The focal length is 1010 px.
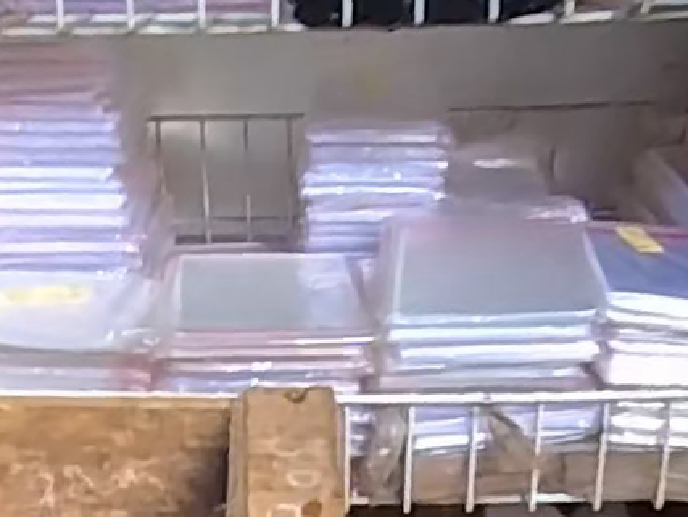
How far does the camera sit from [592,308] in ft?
1.923

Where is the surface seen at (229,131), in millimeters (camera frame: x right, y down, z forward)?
(-99, -111, 871)

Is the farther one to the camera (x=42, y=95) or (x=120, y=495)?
(x=42, y=95)

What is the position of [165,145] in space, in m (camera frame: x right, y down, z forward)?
(-0.157, -0.099, 0.875)

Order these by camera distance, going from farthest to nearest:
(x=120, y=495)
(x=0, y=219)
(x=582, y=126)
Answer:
(x=582, y=126) → (x=0, y=219) → (x=120, y=495)

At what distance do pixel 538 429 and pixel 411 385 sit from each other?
0.266 feet

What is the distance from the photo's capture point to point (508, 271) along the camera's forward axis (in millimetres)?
632

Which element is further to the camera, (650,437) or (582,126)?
(582,126)

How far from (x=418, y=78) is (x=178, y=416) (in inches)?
16.86

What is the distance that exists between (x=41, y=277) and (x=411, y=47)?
0.372 metres

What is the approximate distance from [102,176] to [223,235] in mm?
201

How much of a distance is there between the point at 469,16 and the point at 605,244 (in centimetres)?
21.1

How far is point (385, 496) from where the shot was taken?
2.094ft

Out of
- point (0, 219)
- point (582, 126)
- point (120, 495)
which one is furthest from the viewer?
point (582, 126)

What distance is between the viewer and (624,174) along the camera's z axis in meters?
0.881

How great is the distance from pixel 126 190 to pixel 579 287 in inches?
12.99

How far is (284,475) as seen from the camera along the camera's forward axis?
475mm

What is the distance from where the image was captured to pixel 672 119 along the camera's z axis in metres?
0.915

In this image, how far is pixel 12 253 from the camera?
74.2 cm

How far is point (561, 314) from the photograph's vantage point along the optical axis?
1.920ft

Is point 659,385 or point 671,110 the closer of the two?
point 659,385

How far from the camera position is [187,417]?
55.4 cm

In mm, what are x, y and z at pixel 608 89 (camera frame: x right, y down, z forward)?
(233, -150, 911)
